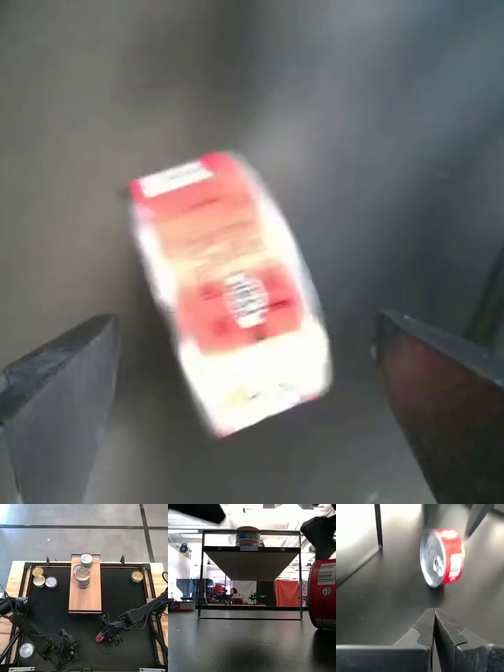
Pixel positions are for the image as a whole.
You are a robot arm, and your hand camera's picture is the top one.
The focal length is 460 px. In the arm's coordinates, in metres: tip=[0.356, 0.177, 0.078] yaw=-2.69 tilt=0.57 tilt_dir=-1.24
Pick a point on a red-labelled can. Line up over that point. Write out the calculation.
Red-labelled can: at (228, 308)
Where the gripper would land: (252, 329)
Offset right in the image ≈ -0.007 m
Offset up in the image ≈ 0.004 m
Image right, in the arm's axes = (cos(yaw), sin(yaw)) = (cos(-2.69), sin(-2.69)) = (-0.900, -0.436)
Image up, in the arm's axes = (-sin(yaw), cos(yaw)) = (0.436, -0.900)
Move = offset right * image right + offset up * image up = -0.007 * (-0.900, -0.436) + 0.004 * (0.436, -0.900) = (0.008, -0.001) m
Target = tip + move = (0.356, 0.177) + (0.008, -0.001) = (0.364, 0.176) m
Distance to move = sqrt(0.008^2 + (-0.001)^2) = 0.008 m
Lined up before moving (within 0.02 m)? 0.008 < 0.02, so yes
